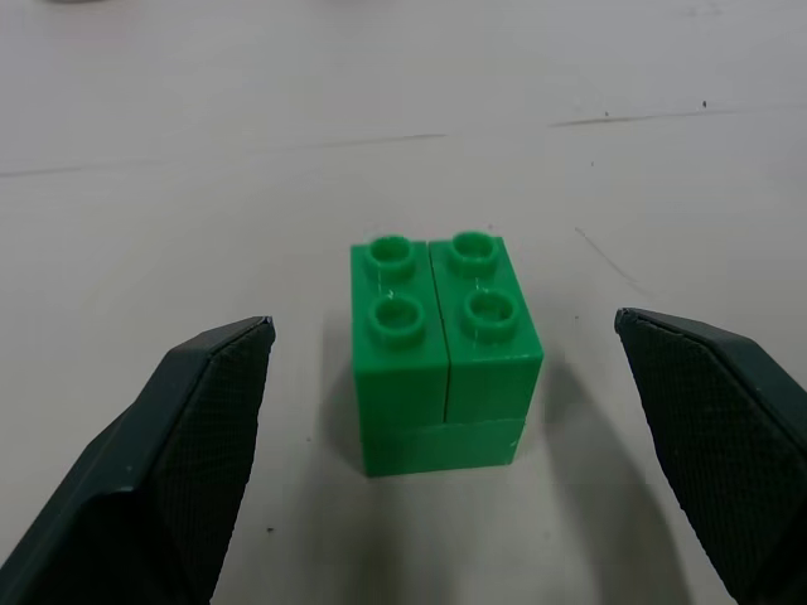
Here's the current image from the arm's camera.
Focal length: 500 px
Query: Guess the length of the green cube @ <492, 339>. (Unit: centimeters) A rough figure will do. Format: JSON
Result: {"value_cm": 4}
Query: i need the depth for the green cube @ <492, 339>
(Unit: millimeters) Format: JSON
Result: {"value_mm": 86}
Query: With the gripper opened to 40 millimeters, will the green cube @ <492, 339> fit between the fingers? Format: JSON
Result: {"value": true}
